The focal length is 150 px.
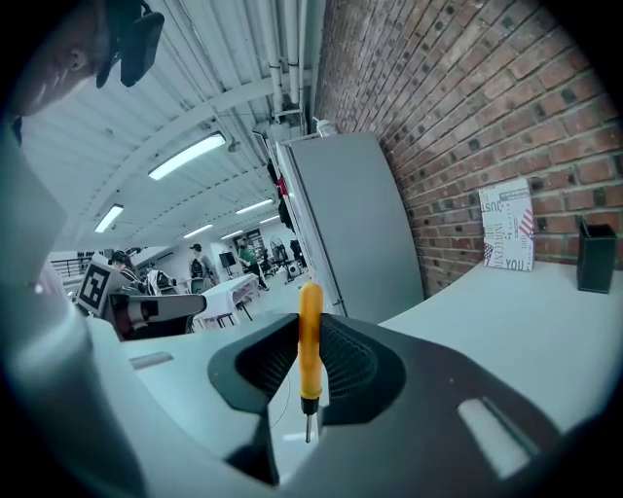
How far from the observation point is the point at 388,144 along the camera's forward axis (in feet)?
2.308

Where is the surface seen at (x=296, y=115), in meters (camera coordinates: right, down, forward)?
(-0.161, -1.707, 1.562)

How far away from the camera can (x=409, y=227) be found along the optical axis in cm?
72.2

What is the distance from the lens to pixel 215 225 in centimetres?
397.5

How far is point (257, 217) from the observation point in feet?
13.693

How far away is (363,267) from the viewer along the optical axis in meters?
0.693

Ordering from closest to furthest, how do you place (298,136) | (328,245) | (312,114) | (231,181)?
(328,245), (312,114), (298,136), (231,181)

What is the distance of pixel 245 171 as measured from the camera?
3.097 meters

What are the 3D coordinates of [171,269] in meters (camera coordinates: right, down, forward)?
(-4.510, 0.818, 3.798)

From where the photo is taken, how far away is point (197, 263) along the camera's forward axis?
2.786m

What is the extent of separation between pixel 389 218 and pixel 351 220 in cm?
21.9

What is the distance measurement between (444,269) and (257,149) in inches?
126.68

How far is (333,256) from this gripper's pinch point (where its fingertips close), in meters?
0.582

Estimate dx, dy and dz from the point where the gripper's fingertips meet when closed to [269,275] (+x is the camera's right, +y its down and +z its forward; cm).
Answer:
(-115.9, 85.0, 411.1)

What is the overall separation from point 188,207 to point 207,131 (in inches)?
106.55

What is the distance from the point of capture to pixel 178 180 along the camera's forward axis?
2.263 m

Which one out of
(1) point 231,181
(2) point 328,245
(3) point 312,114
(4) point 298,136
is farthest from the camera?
(1) point 231,181

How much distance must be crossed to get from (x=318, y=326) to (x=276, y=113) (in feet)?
7.105

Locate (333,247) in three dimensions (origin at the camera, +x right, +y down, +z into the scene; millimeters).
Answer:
(114, 11, 676)

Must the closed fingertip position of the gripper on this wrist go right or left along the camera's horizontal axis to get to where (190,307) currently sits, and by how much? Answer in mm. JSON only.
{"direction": "left", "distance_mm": 152}

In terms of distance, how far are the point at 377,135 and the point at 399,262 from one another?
0.787 m

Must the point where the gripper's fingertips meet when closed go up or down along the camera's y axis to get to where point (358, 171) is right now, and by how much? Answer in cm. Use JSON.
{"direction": "up", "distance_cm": 42.9}

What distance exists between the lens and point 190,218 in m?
3.661

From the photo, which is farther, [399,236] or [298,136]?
[298,136]

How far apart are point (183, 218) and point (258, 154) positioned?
3.070m

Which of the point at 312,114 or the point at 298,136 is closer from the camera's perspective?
the point at 312,114

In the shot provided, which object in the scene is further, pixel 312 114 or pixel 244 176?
pixel 244 176
